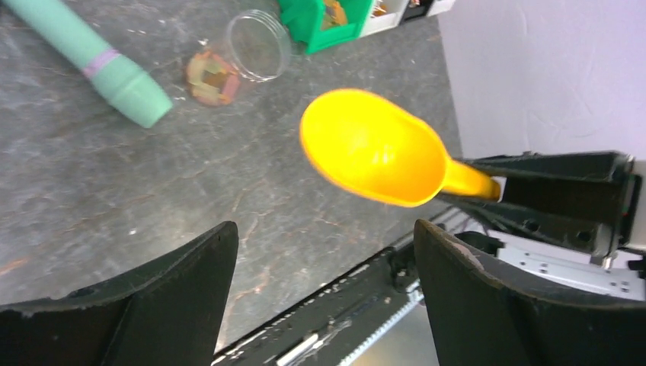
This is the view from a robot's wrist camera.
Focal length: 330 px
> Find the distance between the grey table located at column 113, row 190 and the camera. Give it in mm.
316 mm
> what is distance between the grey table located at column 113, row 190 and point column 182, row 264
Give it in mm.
279 mm
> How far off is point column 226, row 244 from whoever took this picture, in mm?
128 mm
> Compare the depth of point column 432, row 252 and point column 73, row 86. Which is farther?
point column 73, row 86
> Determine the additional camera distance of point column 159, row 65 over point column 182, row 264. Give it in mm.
258 mm
